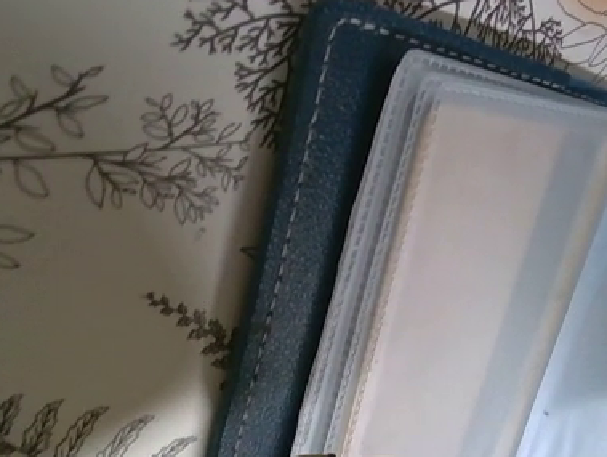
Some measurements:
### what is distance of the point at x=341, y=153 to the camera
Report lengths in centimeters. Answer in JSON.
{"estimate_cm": 9.6}

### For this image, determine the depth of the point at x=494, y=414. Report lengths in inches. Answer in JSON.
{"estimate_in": 5.3}

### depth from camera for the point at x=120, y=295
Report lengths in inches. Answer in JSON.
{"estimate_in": 3.6}

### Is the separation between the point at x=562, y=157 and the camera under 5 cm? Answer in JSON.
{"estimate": false}

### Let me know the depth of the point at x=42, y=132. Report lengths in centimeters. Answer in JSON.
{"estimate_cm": 7.8}

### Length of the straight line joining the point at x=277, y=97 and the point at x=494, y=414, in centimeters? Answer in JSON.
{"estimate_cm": 8.6}

